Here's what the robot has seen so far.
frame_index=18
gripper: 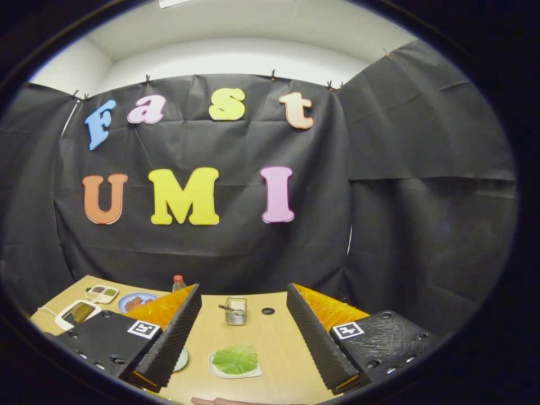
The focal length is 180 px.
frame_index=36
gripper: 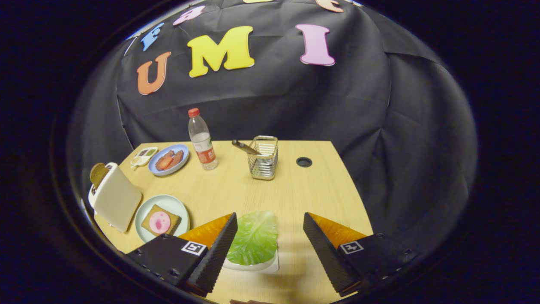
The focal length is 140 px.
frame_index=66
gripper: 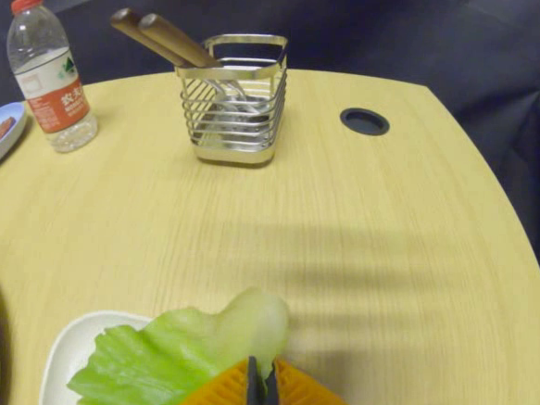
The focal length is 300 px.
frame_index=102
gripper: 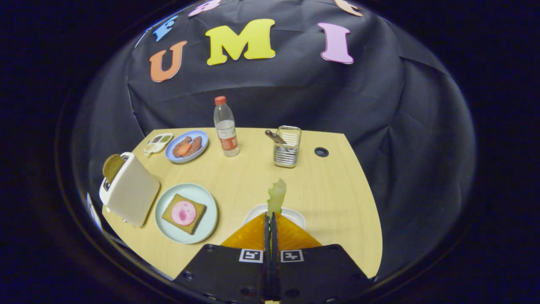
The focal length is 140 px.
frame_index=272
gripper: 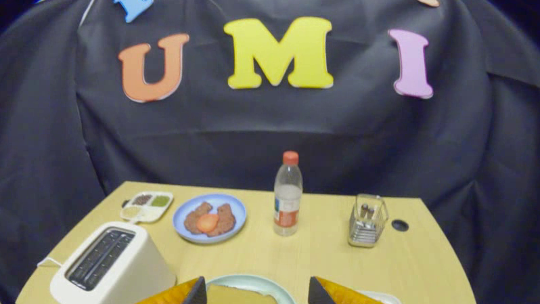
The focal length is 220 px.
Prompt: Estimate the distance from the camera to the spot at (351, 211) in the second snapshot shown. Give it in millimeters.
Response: 275 millimeters

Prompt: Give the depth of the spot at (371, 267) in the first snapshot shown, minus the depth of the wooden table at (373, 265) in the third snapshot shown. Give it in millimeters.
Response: 534 millimeters

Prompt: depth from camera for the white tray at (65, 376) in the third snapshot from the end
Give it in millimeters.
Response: 119 millimeters

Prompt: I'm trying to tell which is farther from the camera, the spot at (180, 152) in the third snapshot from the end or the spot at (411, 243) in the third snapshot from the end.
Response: The spot at (180, 152) in the third snapshot from the end

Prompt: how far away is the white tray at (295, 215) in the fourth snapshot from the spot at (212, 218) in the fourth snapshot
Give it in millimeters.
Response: 196 millimeters

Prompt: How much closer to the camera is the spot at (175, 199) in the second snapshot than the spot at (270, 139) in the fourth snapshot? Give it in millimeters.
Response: 270 millimeters

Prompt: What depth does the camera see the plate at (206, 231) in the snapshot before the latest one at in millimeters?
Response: 234 millimeters

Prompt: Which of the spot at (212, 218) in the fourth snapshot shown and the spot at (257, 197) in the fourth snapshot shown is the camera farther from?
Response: The spot at (257, 197) in the fourth snapshot shown

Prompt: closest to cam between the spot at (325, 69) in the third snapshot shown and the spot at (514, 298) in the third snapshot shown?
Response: The spot at (514, 298) in the third snapshot shown

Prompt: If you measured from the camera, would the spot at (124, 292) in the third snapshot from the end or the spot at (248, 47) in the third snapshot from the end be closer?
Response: The spot at (124, 292) in the third snapshot from the end

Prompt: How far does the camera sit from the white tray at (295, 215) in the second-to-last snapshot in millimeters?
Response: 285 millimeters

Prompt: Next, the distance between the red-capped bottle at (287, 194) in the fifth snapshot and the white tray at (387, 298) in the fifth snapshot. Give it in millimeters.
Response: 333 millimeters

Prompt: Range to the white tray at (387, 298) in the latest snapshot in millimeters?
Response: 271 millimeters

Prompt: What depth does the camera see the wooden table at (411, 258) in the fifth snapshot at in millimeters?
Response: 383 millimeters

